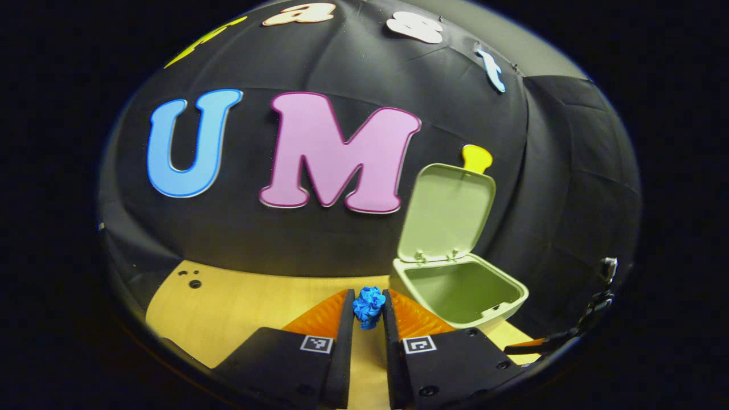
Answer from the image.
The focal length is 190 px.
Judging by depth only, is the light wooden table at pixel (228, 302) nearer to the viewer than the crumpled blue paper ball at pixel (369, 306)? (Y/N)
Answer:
N
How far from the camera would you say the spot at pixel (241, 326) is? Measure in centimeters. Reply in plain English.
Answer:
The estimated depth of the spot at pixel (241, 326) from the camera is 29.8cm.
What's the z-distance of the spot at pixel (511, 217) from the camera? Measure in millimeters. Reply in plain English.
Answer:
In camera coordinates, the spot at pixel (511, 217) has a depth of 510mm.
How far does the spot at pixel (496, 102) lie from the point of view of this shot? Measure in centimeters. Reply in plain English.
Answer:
The distance from the camera to the spot at pixel (496, 102) is 37.7cm.
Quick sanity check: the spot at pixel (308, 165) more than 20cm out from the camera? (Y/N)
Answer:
Y
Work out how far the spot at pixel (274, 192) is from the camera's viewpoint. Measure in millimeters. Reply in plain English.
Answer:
The spot at pixel (274, 192) lies at roughly 395mm from the camera.
